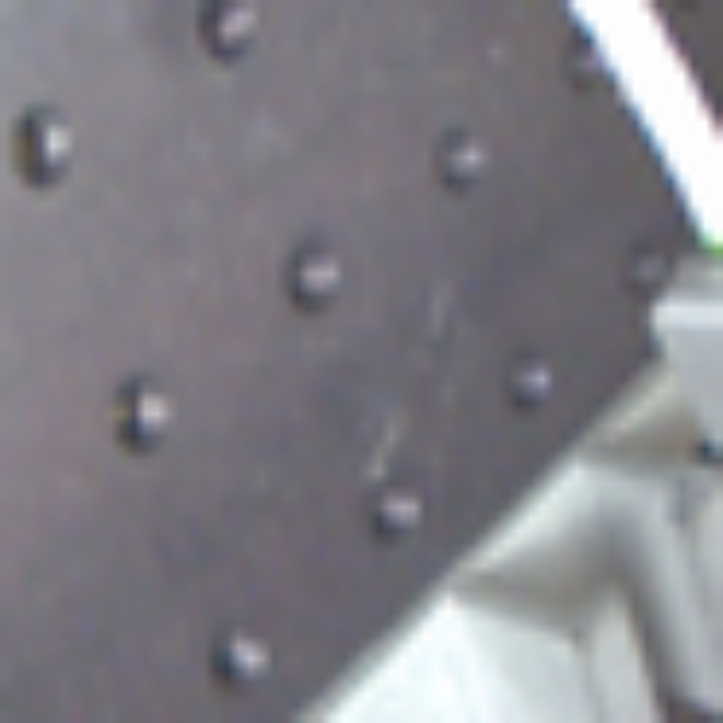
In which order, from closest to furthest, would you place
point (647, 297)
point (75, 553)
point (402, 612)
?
point (75, 553)
point (402, 612)
point (647, 297)

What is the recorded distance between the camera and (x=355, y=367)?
14.3 cm

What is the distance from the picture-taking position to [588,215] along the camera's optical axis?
16.2 centimetres

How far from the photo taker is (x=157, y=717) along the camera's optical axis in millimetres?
130

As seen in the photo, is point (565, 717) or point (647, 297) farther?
point (647, 297)

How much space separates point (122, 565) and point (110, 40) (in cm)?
4.1

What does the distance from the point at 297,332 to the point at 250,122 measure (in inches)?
0.73

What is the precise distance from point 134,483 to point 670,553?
0.209ft

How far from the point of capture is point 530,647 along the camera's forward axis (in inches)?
5.36

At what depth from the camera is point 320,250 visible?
13.9 cm

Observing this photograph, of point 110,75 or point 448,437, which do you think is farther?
point 448,437

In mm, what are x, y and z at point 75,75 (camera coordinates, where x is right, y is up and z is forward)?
(-30, 22, 123)

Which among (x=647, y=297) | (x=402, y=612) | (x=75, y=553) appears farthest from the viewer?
(x=647, y=297)

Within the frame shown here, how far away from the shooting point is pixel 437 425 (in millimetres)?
149

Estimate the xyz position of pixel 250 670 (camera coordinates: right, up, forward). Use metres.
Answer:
(-0.013, -0.026, 0.136)

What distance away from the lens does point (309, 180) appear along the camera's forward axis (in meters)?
0.139

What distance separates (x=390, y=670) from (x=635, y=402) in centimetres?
4.6

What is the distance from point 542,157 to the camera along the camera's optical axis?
0.515 ft

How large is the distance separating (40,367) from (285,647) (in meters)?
0.038

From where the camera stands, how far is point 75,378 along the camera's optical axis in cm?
12.4

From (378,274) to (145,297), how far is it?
3.0cm

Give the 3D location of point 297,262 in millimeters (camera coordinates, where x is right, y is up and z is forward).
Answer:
(-7, 8, 138)

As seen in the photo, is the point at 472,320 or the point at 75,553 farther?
the point at 472,320
